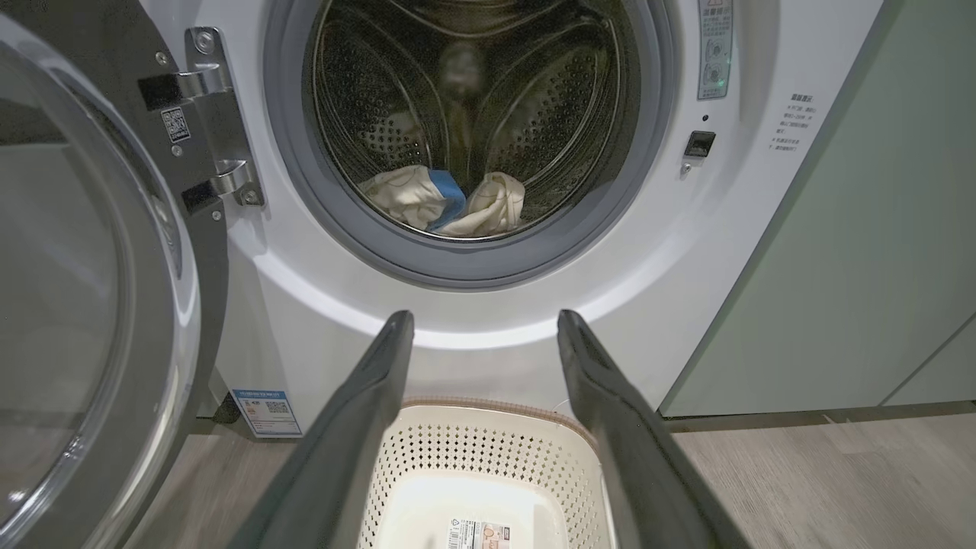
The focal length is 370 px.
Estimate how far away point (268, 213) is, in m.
0.34
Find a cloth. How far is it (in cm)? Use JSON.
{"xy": [415, 193], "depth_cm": 41.6}
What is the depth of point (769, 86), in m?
0.27
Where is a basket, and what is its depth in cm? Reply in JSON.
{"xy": [486, 483], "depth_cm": 51.9}
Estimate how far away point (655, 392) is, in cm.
51.0
